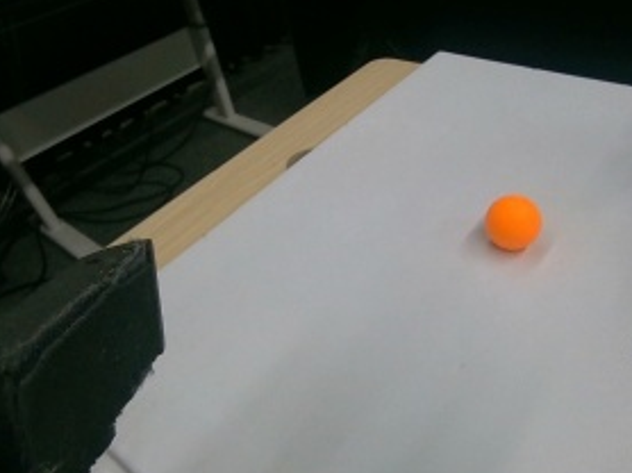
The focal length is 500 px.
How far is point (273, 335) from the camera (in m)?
0.344
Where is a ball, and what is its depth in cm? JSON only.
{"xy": [512, 221], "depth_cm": 35.0}
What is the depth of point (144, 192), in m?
1.670
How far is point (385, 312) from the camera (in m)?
0.346
